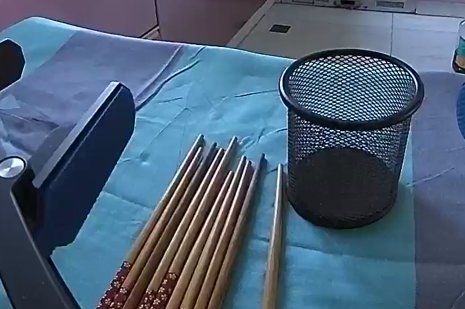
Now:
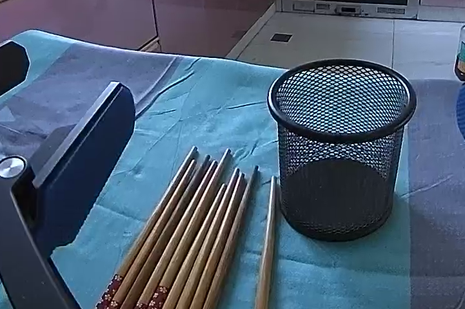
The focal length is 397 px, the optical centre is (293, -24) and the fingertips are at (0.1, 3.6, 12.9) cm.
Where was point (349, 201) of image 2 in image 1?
[356, 189]
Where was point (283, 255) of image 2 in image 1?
[291, 242]
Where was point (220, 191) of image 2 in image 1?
[227, 179]
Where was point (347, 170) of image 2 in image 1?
[354, 159]
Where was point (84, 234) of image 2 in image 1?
[90, 225]
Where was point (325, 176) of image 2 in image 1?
[332, 165]
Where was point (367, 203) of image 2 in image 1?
[374, 192]
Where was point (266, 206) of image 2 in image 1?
[273, 194]
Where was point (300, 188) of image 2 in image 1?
[308, 175]
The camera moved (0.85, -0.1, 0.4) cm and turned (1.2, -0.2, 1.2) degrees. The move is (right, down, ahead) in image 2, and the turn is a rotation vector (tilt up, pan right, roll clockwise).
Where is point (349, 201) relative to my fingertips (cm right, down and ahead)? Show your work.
Same point in image 1: (356, 189)
Lens distortion: too large to triangulate
Depth ≈ 19.8 cm
Right of the camera ≈ 3.1 cm
Down from the camera ≈ 12.8 cm
Offset = (right, down, depth) - fingertips = (3.1, 12.8, 19.8) - (0.1, 3.6, 12.9) = (3.0, 9.2, 6.9) cm
Would the fingertips close on that exact spot? no
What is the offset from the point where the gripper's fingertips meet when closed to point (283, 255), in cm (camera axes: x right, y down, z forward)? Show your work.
Same point in image 1: (291, 242)
Lens distortion: too large to triangulate
Depth ≈ 19.4 cm
Right of the camera ≈ -0.6 cm
Down from the camera ≈ 16.7 cm
Offset = (right, down, depth) - fingertips = (-0.6, 16.7, 19.4) - (0.1, 3.6, 12.9) = (-0.7, 13.1, 6.5) cm
Would the fingertips close on that exact spot? no
